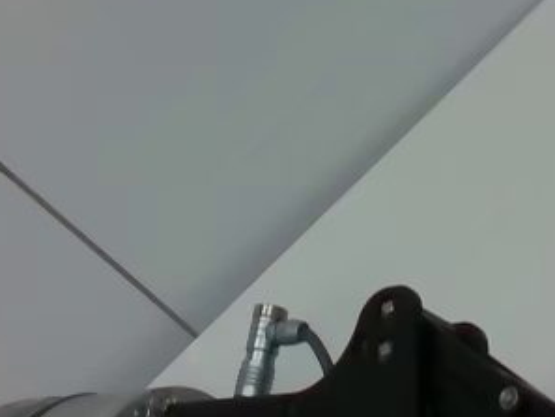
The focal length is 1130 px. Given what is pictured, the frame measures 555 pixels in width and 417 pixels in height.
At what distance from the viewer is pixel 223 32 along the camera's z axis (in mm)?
700

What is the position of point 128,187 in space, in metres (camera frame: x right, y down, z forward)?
(-0.094, -0.013, 0.717)

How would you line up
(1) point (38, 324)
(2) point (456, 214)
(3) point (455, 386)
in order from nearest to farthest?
(3) point (455, 386)
(2) point (456, 214)
(1) point (38, 324)

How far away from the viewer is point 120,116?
699 mm

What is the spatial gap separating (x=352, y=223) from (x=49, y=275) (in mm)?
192

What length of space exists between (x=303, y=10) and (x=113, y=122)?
138 millimetres

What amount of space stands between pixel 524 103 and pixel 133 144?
0.797 ft

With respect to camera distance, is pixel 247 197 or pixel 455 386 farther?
pixel 247 197

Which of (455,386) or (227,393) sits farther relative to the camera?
(227,393)

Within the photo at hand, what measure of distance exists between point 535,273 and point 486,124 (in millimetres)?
151

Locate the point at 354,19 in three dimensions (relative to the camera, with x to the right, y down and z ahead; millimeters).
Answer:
(49, -122, 724)

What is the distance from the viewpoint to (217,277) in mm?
761

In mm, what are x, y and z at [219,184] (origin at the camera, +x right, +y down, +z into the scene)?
(-38, -16, 736)

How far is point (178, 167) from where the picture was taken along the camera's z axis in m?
0.723

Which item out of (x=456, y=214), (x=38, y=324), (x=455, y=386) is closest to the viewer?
(x=455, y=386)

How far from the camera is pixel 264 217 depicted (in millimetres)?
756

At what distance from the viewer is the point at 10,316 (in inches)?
28.51

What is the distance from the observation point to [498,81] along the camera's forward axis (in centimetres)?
72.4

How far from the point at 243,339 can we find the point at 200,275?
0.062 m

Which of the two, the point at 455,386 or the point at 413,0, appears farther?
the point at 413,0

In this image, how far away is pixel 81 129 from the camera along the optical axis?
2.276ft

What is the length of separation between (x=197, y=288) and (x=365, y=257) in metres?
0.130

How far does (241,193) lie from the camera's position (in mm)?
745
